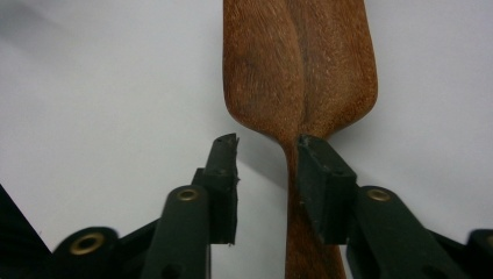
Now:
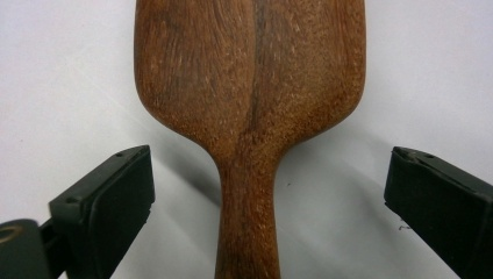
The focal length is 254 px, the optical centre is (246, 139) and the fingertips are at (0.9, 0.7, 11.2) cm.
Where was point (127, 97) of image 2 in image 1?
[208, 117]
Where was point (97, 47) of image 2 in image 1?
[185, 85]
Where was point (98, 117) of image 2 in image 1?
[190, 131]
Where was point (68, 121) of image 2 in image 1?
[170, 135]
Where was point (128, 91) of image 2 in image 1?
[209, 113]
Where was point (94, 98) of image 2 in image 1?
[186, 119]
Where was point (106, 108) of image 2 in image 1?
[194, 125]
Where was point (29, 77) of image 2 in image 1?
[142, 108]
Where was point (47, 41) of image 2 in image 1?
[152, 84]
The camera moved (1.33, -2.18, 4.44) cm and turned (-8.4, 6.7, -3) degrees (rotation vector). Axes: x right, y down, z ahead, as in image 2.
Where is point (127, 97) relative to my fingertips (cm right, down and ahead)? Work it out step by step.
In image 1: (208, 117)
Lens distortion: small
With the camera's turn undone = (208, 117) rotated by (8.4, -6.7, 3) degrees = (178, 75)
Shift in x = 178 - 127 = 51 px
Pixels from centre = 178 - 246 = -68 px
Depth = (focal length × move right - pixels from centre × move ahead) / shift = (254 × 1.33 - (-68) × 4.44) / 51 = (337.82 - (-301.92)) / 51 = 639.74 / 51 = 12.5 cm
Right of the camera = (x - centre x) × depth / focal length = (127 - 246) × 12.5 / 254 = -5.9 cm
Down from the camera = (y - centre y) × depth / focal length = (97 - 139) × 12.5 / 254 = -2.1 cm
Offset = (right, down, depth) - fingertips = (-5.9, -2.1, 12.5) - (0.9, 0.7, 11.2) = (-6.8, -2.8, 1.3) cm
Between the fingers? no
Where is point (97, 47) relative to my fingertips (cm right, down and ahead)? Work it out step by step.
In image 1: (185, 85)
Lens distortion: small
With the camera's turn undone = (185, 85) rotated by (8.4, -6.7, 3) degrees = (153, 37)
Shift in x = 153 - 97 = 56 px
Pixels from centre = 153 - 246 = -93 px
Depth = (focal length × move right - pixels from centre × move ahead) / shift = (254 × 1.33 - (-93) × 4.44) / 56 = (337.82 - (-412.92)) / 56 = 750.74 / 56 = 13.4 cm
Right of the camera = (x - centre x) × depth / focal length = (97 - 246) × 13.4 / 254 = -7.9 cm
Down from the camera = (y - centre y) × depth / focal length = (47 - 139) × 13.4 / 254 = -4.9 cm
Offset = (right, down, depth) - fingertips = (-7.9, -4.9, 13.4) - (0.9, 0.7, 11.2) = (-8.8, -5.6, 2.2) cm
Between the fingers? no
